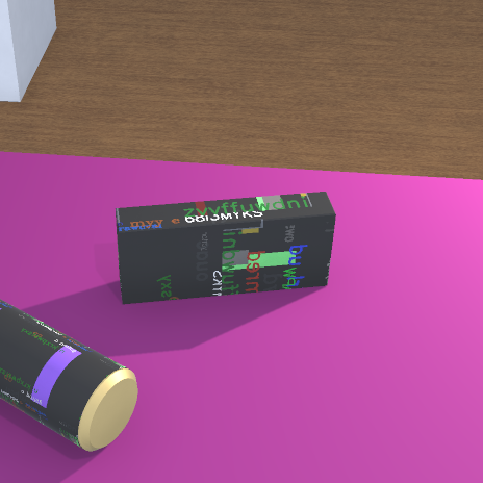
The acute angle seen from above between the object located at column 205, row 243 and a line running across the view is 10°.
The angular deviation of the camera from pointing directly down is 51°.
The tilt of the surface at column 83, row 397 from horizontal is 34°.
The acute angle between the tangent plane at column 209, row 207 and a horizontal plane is 0°.
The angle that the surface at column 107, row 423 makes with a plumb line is 0°.
